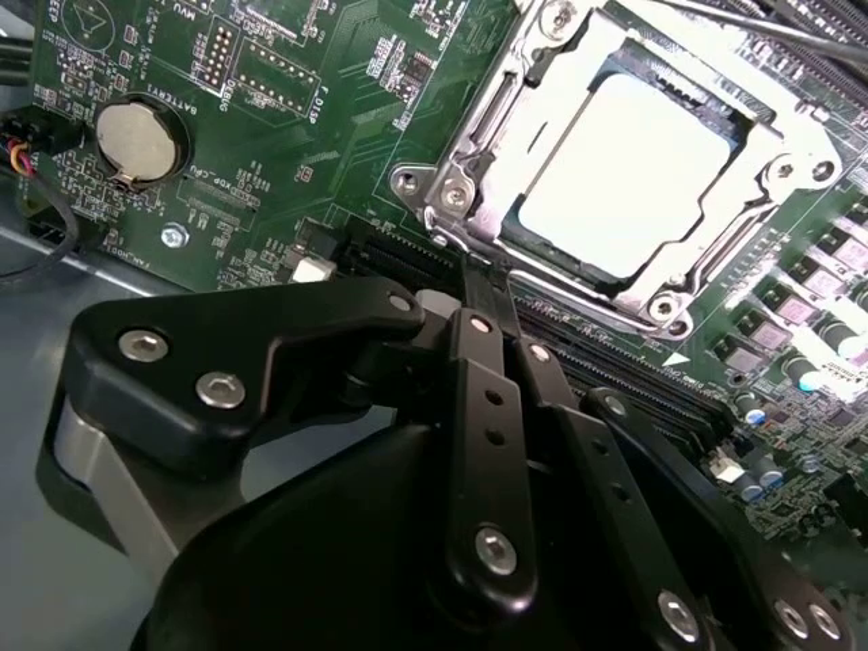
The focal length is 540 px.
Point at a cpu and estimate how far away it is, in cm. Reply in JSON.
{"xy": [625, 170], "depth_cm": 13.4}
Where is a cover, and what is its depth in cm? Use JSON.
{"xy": [509, 101], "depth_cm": 12.8}
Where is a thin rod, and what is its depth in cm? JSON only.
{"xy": [775, 31], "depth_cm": 12.2}
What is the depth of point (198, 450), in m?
0.07
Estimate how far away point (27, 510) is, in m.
0.19
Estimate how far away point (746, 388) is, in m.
0.18
